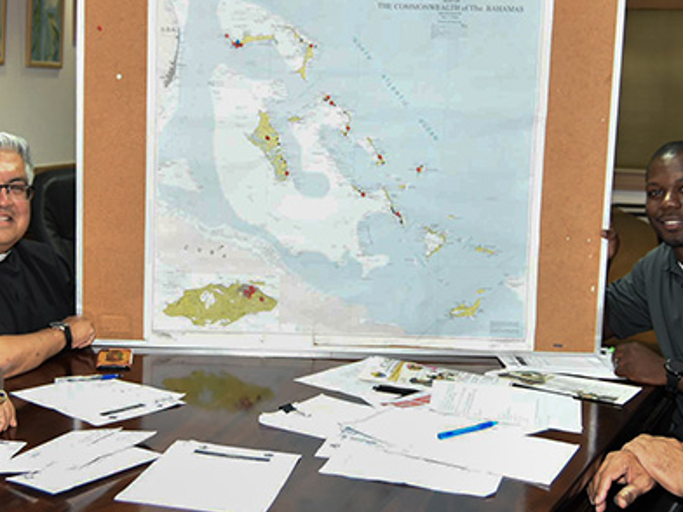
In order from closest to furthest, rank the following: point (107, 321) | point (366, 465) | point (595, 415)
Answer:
point (366, 465), point (595, 415), point (107, 321)

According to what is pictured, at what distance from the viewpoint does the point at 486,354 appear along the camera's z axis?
2512mm

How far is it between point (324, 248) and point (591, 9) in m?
0.85

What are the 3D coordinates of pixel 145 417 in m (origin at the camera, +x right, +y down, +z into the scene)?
(-0.37, 0.31, 1.91)

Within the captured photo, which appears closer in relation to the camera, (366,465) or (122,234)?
(366,465)

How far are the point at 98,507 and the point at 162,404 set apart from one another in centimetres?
51

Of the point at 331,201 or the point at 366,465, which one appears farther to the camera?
the point at 331,201

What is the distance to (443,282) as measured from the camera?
2488 millimetres

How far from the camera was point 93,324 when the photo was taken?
2.45 m

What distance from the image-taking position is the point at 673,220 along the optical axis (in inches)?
107

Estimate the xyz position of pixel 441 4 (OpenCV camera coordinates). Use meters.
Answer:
(0.24, -0.60, 2.45)

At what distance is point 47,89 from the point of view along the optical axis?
701cm

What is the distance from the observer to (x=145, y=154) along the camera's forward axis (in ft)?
7.93

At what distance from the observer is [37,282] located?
2.65 meters

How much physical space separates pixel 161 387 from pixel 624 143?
7687 mm

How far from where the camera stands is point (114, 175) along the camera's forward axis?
7.95ft

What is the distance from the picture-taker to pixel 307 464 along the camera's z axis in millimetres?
1703

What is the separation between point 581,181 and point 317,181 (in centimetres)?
63

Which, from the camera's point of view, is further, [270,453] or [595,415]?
[595,415]

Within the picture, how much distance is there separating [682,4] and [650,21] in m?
0.31

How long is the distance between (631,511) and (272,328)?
3.65ft

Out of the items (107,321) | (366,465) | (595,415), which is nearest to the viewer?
(366,465)

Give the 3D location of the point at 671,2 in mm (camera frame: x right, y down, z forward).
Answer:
(2742, -2114, 8743)
